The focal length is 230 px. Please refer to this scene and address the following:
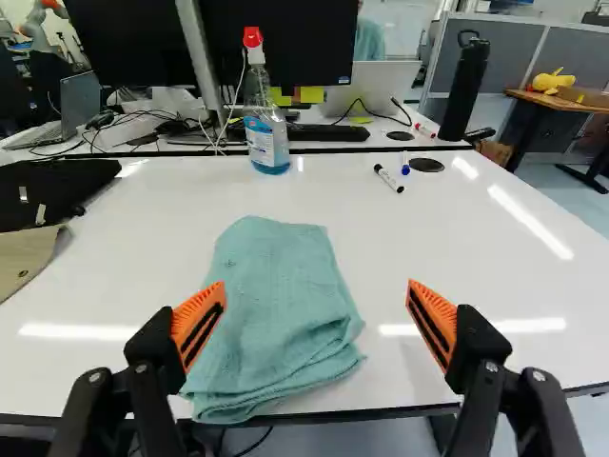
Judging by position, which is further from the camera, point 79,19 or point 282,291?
point 79,19

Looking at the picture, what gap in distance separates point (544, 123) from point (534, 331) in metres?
2.856

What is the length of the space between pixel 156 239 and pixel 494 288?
0.492 metres

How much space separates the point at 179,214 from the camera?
413mm

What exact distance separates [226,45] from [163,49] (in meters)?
0.143

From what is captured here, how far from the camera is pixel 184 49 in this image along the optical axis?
50.8 cm

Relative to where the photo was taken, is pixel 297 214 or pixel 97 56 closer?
pixel 297 214

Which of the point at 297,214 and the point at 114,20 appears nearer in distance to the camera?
the point at 297,214

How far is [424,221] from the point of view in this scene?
399mm

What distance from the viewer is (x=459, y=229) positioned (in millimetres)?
380

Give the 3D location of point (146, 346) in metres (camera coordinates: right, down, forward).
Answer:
(-0.080, 0.052, 0.107)

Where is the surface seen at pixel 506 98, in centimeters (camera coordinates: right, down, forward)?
(148.8, -106.3, 169.8)

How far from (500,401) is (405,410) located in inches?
4.94

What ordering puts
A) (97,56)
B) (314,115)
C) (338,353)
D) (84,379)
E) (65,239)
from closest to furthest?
(84,379), (338,353), (65,239), (97,56), (314,115)

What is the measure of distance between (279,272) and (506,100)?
2.379 m

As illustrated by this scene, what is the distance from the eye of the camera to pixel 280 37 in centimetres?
53.7

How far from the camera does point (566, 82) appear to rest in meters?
1.470

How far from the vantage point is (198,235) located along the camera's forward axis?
36.8 cm

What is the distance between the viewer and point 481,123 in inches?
72.17

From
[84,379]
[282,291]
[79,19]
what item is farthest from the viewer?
[79,19]

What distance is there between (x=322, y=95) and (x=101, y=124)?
0.695 m

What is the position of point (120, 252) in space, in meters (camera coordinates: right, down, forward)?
(-0.290, 0.024, 0.337)

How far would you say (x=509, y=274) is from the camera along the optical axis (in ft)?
0.998
